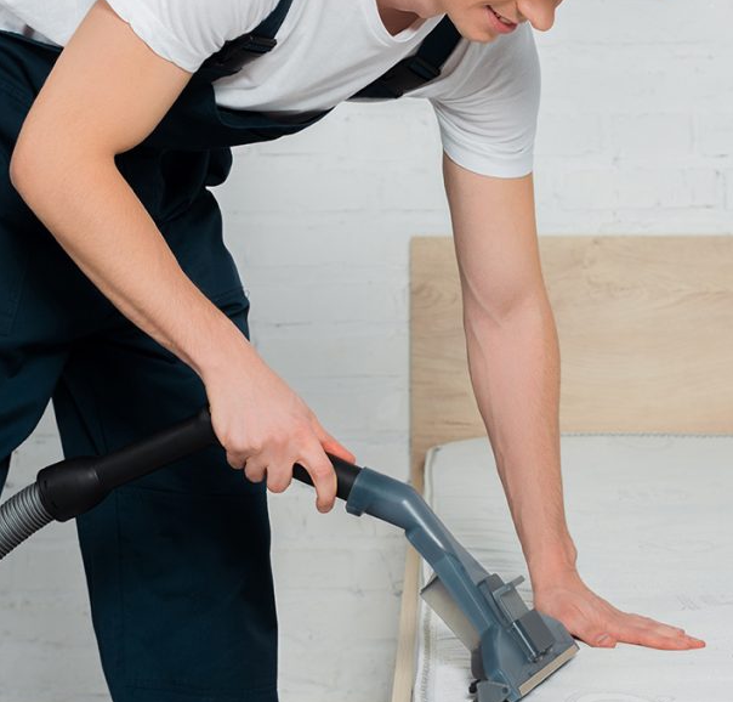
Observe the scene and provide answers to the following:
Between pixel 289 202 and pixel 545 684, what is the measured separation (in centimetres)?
122

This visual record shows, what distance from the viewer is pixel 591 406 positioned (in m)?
2.38

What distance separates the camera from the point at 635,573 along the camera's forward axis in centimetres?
170

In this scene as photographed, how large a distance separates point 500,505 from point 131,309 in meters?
0.86

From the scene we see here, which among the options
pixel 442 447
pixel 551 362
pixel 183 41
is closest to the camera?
pixel 183 41

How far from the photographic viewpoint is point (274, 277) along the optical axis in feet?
7.97

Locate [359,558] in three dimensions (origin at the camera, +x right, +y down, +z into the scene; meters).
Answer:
(-0.01, 0.35, 2.55)

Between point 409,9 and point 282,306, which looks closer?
point 409,9

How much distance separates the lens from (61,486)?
1.30m

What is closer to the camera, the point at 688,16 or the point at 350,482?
the point at 350,482

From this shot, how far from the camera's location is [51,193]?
3.82ft

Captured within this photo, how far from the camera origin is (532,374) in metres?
1.57

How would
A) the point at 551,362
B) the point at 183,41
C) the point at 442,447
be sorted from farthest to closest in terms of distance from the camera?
the point at 442,447 → the point at 551,362 → the point at 183,41

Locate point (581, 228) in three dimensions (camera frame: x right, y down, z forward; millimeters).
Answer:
(351, -198, 2381)

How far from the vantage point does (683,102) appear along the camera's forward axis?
2.33 m

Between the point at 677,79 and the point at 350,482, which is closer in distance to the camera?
the point at 350,482

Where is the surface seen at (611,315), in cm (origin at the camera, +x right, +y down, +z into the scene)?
(39, -6, 236)

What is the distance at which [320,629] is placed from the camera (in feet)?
8.46

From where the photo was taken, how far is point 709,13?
2294mm

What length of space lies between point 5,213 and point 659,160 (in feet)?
4.08

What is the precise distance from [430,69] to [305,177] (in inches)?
37.3

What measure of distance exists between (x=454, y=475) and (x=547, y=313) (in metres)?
0.57

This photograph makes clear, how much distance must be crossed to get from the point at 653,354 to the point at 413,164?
49 centimetres
